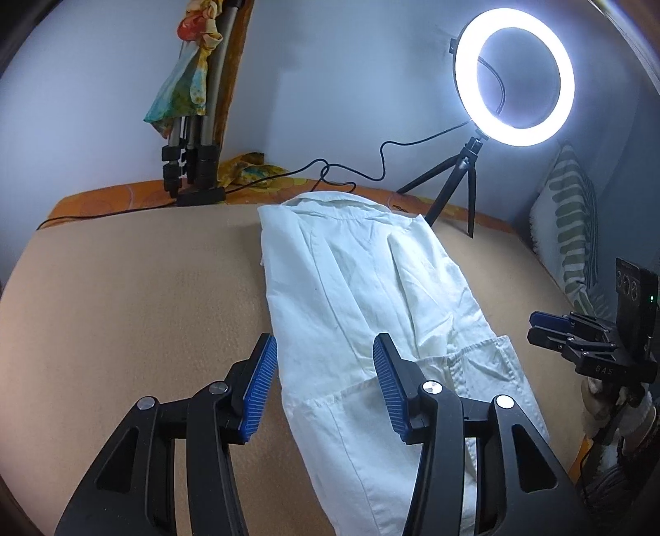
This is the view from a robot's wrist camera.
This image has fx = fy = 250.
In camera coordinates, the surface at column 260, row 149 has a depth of thirty-six centimetres.
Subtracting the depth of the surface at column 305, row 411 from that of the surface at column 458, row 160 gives twenty-two centimetres.
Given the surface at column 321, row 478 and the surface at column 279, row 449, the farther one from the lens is the surface at column 279, row 449.
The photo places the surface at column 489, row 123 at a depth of thirty centimetres.
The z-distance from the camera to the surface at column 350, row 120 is thirty-six centimetres.
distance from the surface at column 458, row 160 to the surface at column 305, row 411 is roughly forty-three centimetres
